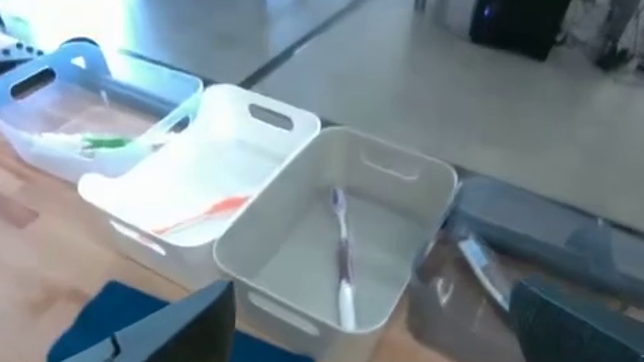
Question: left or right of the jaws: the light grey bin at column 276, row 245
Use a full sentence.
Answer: Relative to the gripper, the light grey bin at column 276, row 245 is on the left.

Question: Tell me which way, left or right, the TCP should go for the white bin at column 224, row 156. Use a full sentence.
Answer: The lateral correction needed for the white bin at column 224, row 156 is to the left.

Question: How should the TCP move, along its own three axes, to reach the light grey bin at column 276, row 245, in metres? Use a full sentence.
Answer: The hand-frame displacement from the fingertips to the light grey bin at column 276, row 245 is 0.073 metres to the left, 0.108 metres down and 0.290 metres forward.

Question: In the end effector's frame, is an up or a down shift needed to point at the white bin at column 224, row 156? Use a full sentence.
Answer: To aim directly at the white bin at column 224, row 156, the end effector must shift, in its own frame, down.

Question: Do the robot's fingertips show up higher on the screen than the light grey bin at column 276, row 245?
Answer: No.

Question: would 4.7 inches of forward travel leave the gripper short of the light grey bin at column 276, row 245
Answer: yes

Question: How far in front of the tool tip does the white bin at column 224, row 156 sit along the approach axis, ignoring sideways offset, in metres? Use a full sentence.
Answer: The axial distance from the jaws to the white bin at column 224, row 156 is 0.403 metres.

